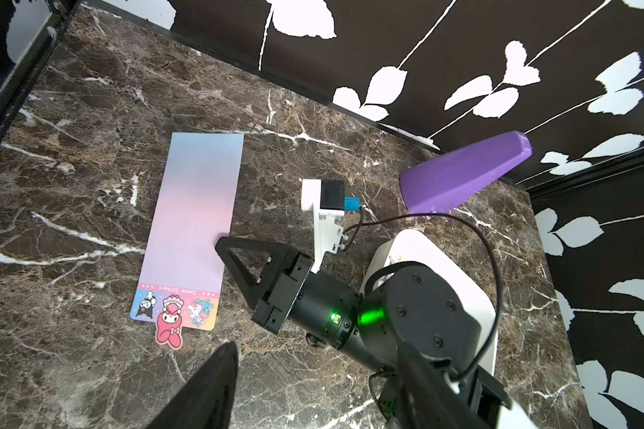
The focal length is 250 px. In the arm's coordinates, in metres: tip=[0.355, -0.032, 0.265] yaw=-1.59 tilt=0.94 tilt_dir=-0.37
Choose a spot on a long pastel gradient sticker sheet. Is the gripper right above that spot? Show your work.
Long pastel gradient sticker sheet: pixel (193, 213)
Spot straight below the gripper: (224, 332)
Error right in the image ≈ -0.058 m
Error up in the image ≈ 0.138 m
Image right, in the arm's axes = (cos(yaw), sin(yaw)) = (cos(-1.59), sin(-1.59)) = (-0.019, -1.000)
Image up, in the arm's axes = (-sin(yaw), cos(yaw)) = (1.000, -0.019)
Move = error right · image right + error up · image up = -0.058 · (-0.019, -1.000) + 0.138 · (1.000, -0.019) = (0.139, 0.055) m
Goal = tip + move = (0.355, -0.032) + (0.139, 0.055) = (0.494, 0.023) m
Length of the move = √(0.139² + 0.055²) = 0.149 m
Lined up (within 0.02 m)? 0.149 ≥ 0.02, so no
